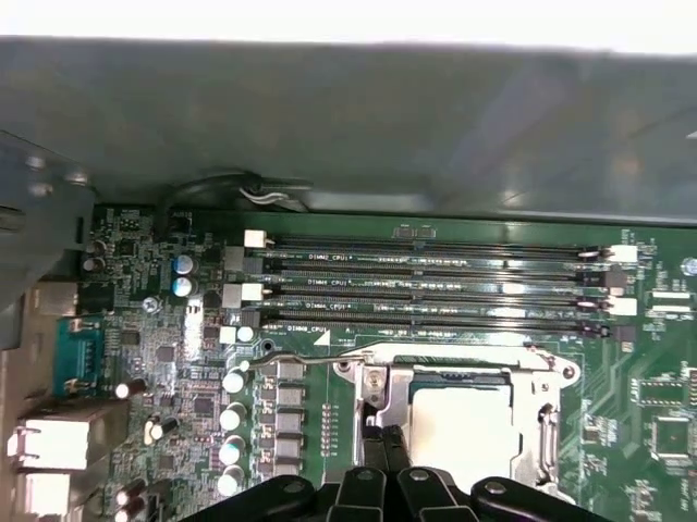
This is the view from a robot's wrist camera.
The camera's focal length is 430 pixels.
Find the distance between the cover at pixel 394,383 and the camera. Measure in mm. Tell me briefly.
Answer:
171 mm, roughly.
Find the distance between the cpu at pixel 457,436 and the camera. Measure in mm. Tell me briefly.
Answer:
171 mm, roughly.
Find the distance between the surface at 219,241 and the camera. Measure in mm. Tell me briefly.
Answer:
182 mm, roughly.
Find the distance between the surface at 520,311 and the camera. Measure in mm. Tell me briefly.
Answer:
179 mm, roughly.
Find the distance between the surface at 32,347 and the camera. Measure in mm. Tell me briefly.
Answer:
157 mm, roughly.
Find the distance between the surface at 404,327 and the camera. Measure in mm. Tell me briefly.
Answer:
179 mm, roughly.
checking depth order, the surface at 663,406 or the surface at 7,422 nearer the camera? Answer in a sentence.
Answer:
Pretty sure it's the surface at 7,422.
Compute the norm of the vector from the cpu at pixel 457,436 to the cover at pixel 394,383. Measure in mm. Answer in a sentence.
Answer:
I'd say 33 mm.
